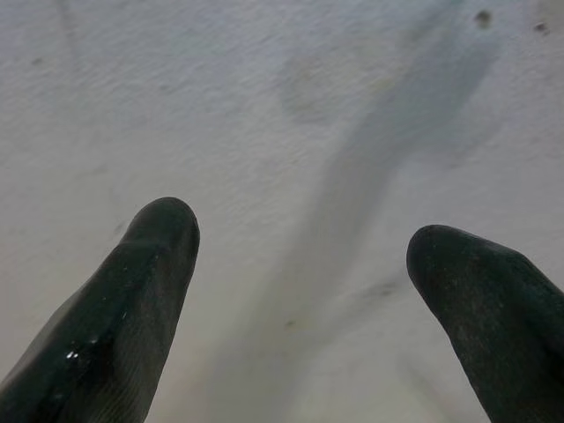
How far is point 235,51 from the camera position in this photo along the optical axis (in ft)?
0.54

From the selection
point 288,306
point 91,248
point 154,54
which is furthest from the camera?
point 288,306

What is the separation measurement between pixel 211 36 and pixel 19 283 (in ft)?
0.61

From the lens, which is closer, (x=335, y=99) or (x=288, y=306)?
(x=335, y=99)

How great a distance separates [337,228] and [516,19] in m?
0.14

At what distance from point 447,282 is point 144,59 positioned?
15.1 cm

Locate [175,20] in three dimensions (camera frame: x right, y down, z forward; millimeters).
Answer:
(-47, -80, 153)

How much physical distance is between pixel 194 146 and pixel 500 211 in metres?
0.20

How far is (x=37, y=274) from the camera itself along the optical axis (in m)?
0.21

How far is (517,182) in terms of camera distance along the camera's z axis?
0.23m

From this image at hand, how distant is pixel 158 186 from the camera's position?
19.4 centimetres

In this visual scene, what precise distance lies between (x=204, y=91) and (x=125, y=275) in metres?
0.13

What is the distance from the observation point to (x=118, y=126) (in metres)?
0.17

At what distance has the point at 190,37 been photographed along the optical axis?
0.16 metres

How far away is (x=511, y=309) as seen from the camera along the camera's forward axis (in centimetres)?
6.5

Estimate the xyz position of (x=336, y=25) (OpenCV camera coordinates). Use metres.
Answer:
(0.023, -0.083, 0.164)

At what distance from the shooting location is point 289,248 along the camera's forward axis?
23.3 cm

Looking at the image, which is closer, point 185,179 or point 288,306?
point 185,179

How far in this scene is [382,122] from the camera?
7.64 inches

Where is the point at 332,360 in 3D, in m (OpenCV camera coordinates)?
(0.040, 0.131, 0.303)

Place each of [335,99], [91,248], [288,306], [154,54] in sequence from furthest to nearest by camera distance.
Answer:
[288,306] > [91,248] > [335,99] > [154,54]

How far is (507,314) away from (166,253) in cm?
6.7
